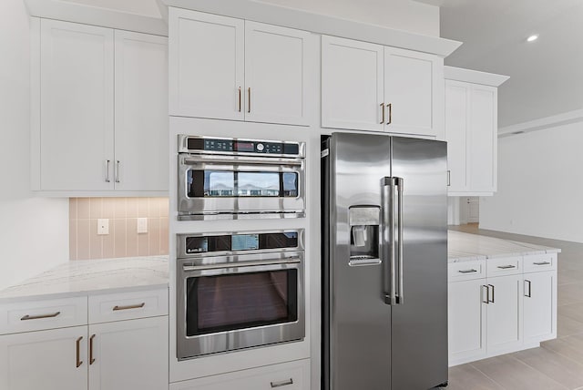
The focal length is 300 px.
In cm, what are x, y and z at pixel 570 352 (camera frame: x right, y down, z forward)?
(256, 144, 273)

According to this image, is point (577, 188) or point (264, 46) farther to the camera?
point (577, 188)

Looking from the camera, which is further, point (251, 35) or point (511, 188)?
point (511, 188)

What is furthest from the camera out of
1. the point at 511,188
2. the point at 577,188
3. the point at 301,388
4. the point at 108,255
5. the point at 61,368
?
the point at 511,188

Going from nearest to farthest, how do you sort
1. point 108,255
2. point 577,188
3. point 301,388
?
point 301,388 < point 108,255 < point 577,188

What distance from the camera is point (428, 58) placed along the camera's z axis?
2250 mm

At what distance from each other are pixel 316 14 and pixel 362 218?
4.33 feet

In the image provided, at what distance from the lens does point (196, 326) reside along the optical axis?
1.72 metres

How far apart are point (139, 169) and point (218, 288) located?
962 mm

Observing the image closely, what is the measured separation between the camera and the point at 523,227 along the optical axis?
8.53 meters

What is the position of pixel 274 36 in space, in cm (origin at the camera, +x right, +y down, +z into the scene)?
(-11, -99, 187)

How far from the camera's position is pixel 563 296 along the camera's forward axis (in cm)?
404

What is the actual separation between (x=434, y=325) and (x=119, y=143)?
2.50m

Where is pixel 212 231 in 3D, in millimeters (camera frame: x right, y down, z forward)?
(-459, 215, 1736)

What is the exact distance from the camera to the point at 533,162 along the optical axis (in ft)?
26.8

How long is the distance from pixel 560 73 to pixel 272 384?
6.15 m

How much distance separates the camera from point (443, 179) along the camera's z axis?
2.11 m

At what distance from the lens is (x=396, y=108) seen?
2.17 metres

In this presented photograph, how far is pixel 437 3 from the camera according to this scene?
2600 mm

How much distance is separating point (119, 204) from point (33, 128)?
2.39 ft

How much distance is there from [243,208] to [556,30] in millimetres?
4198

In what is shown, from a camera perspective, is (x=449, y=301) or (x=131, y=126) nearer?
(x=131, y=126)

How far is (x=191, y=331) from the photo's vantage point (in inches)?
67.2
